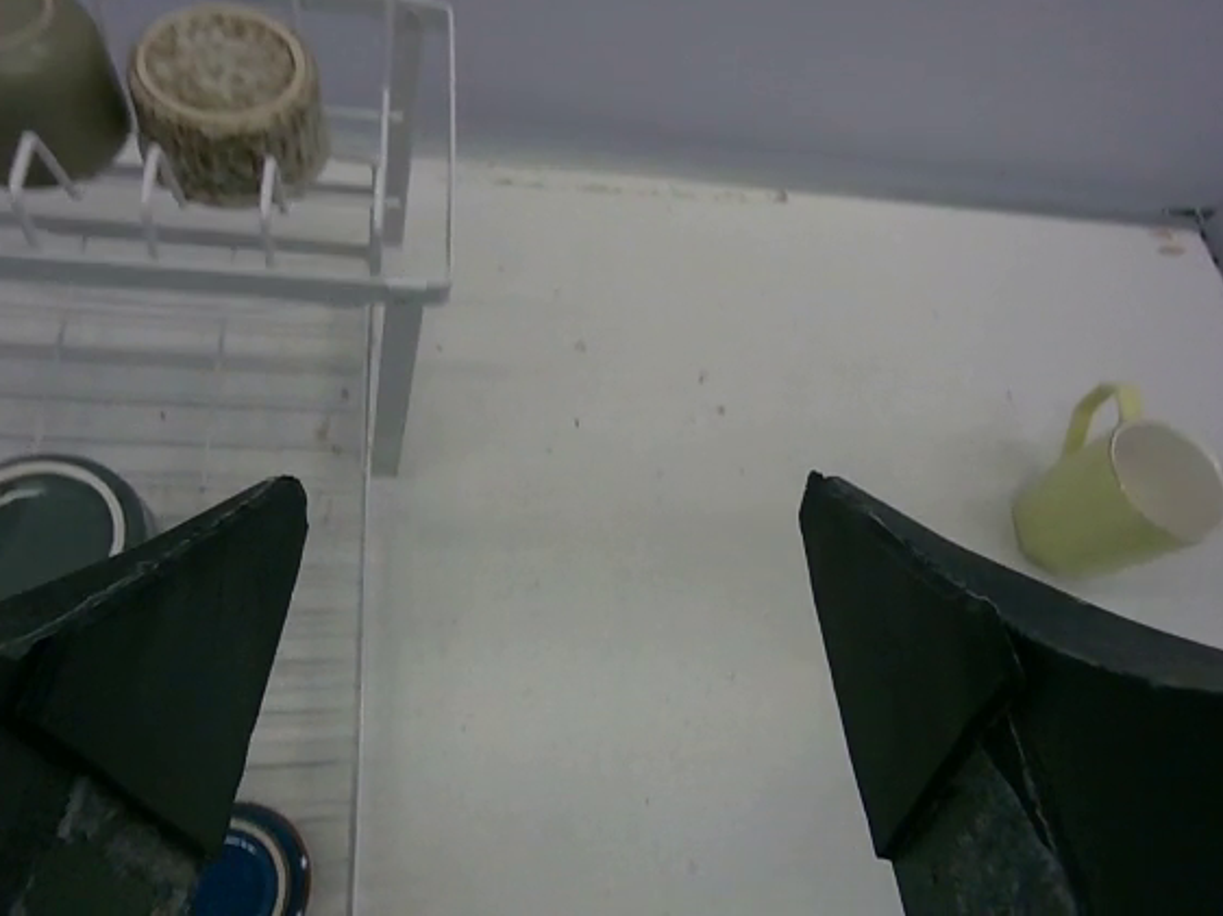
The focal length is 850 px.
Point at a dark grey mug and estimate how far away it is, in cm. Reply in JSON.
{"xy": [1, 57], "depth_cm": 27.6}
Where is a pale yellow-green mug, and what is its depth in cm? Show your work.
Pixel: (1137, 492)
Edges: (1057, 570), (1178, 430)
Span in pixels = √((1178 − 1057)² + (570 − 430)²) = 185 px
Real span ≈ 12.0 cm
Distance = focal length × real span / span in pixels = 850 × 12.0 / 185 = 55.1 cm
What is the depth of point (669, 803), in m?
0.471
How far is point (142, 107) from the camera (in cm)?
29.6
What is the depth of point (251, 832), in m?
0.320
